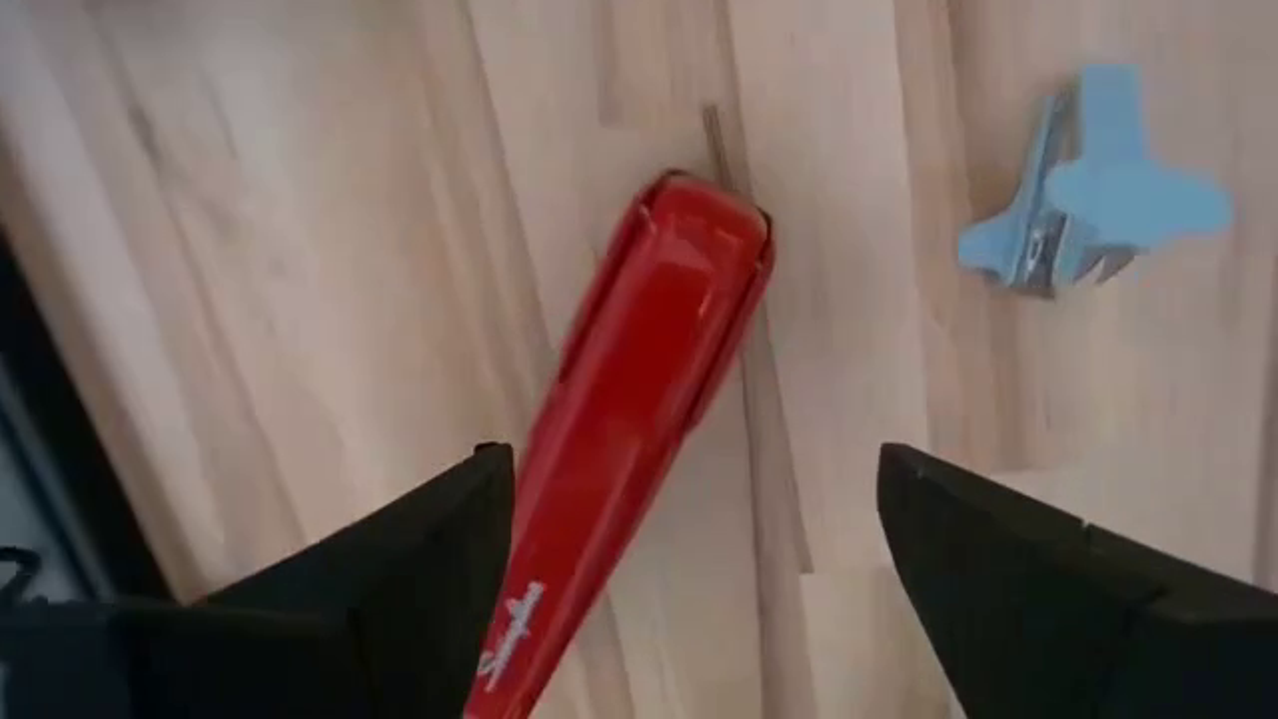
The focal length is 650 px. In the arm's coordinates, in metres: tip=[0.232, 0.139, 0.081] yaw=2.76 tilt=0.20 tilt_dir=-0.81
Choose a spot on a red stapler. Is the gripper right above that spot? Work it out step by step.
Red stapler: pixel (624, 408)
Where the gripper would land: (727, 379)
Error right in the picture ≈ -0.025 m
Error up in the picture ≈ -0.006 m
Picture right, in the arm's axes = (cos(yaw), sin(yaw)) = (cos(2.76), sin(2.76)) = (-0.928, 0.372)
Picture up, in the arm's axes = (-sin(yaw), cos(yaw)) = (-0.372, -0.928)
Move = error right × picture right + error up × picture up = -0.025 × (-0.928, 0.372) + (-0.006) × (-0.372, -0.928) = (0.025, -0.004) m
New position = tip + move = (0.232, 0.139) + (0.025, -0.004) = (0.257, 0.135) m
Distance to move = √(0.025² + (-0.004)²) = 0.025 m
Lined up (within 0.02 m)? 0.025 ≥ 0.02, so no
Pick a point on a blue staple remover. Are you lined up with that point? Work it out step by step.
Blue staple remover: pixel (1089, 190)
Where the gripper would land: (727, 379)
Error right in the picture ≈ 0.095 m
Error up in the picture ≈ 0.047 m
Picture right, in the arm's axes = (cos(yaw), sin(yaw)) = (cos(2.76), sin(2.76)) = (-0.928, 0.372)
Picture up, in the arm's axes = (-sin(yaw), cos(yaw)) = (-0.372, -0.928)
Move = error right × picture right + error up × picture up = 0.095 × (-0.928, 0.372) + 0.047 × (-0.372, -0.928) = (-0.106, -0.008) m
New position = tip + move = (0.232, 0.139) + (-0.106, -0.008) = (0.126, 0.131) m
Distance to move = √((-0.106)² + (-0.008)²) = 0.106 m
Lined up (within 0.02 m)? 0.106 ≥ 0.02, so no
